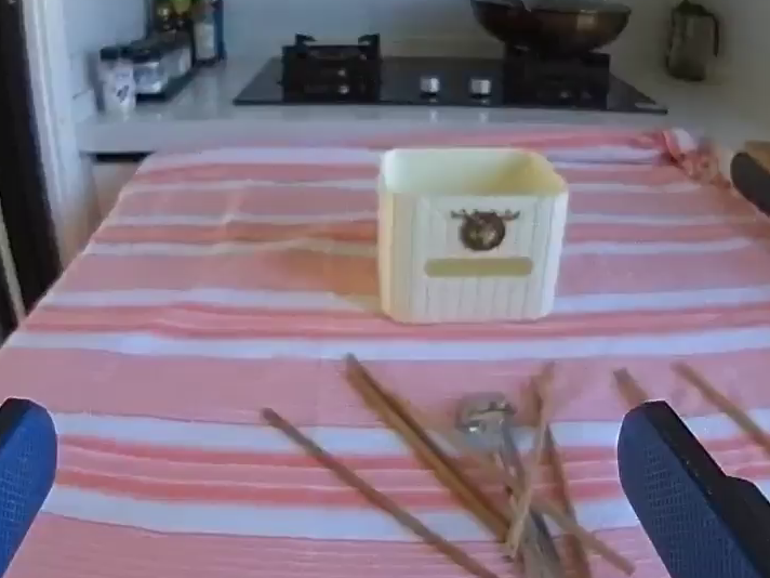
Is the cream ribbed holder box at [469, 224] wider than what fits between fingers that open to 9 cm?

yes

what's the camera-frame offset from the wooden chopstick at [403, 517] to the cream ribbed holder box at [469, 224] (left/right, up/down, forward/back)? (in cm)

7.0 cm right; 18.3 cm up; 16.6 cm forward

